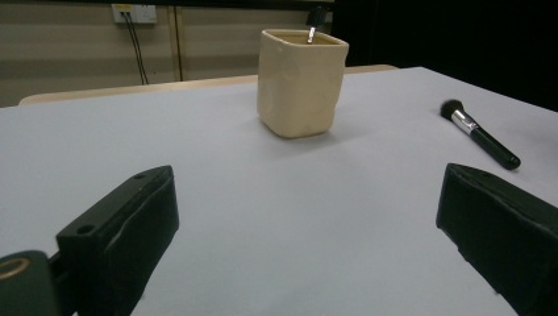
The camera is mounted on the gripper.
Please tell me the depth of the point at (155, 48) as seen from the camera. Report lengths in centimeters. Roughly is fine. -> 136
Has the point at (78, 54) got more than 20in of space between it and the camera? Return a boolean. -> True
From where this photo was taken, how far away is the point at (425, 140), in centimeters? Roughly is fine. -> 38
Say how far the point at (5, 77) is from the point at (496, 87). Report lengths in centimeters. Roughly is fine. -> 182
